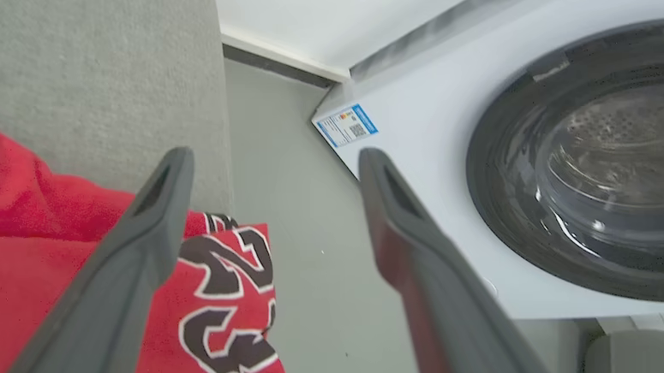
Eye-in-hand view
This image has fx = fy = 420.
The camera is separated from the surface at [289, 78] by 75.1 centimetres.
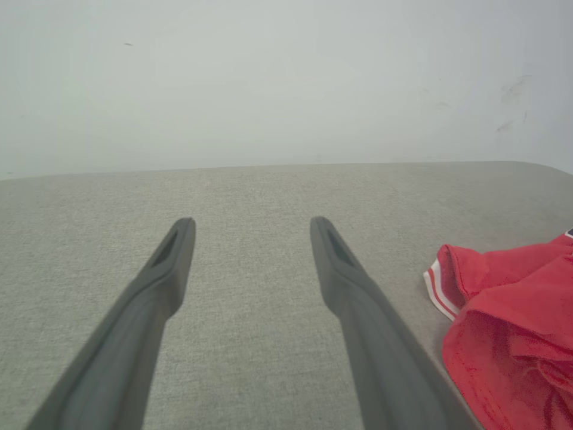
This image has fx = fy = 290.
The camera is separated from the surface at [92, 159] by 54.4 centimetres.
